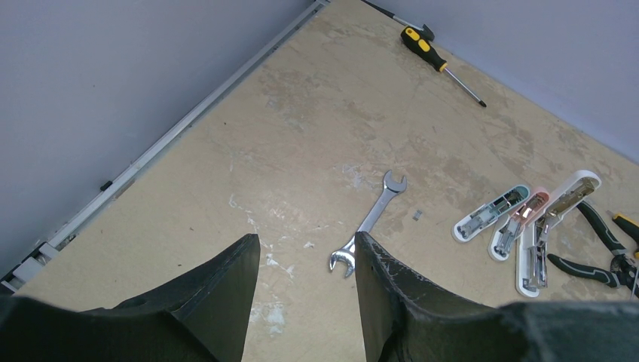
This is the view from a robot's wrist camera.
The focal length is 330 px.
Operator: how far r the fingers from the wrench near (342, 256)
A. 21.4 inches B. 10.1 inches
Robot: B
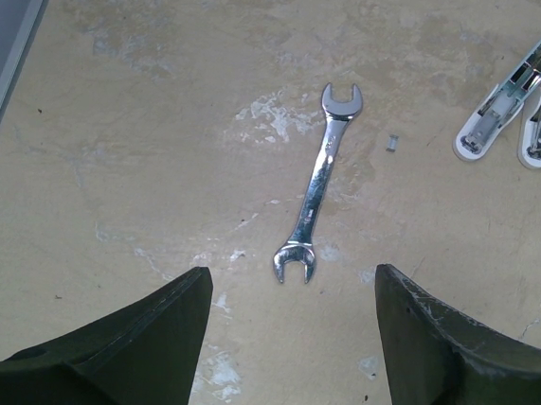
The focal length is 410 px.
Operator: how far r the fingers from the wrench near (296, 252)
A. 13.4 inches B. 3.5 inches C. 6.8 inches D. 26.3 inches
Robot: C
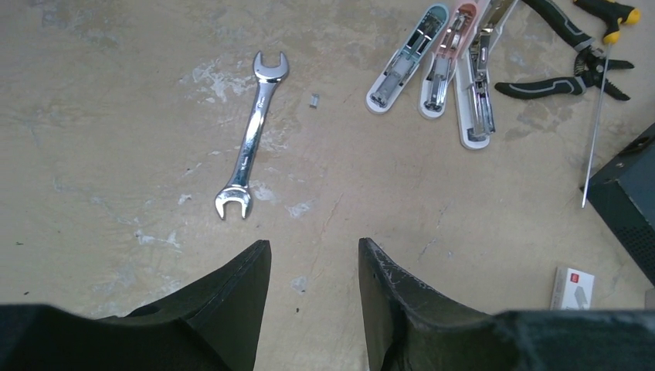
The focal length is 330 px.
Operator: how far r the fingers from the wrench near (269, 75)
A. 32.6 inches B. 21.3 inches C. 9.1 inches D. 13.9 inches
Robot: C
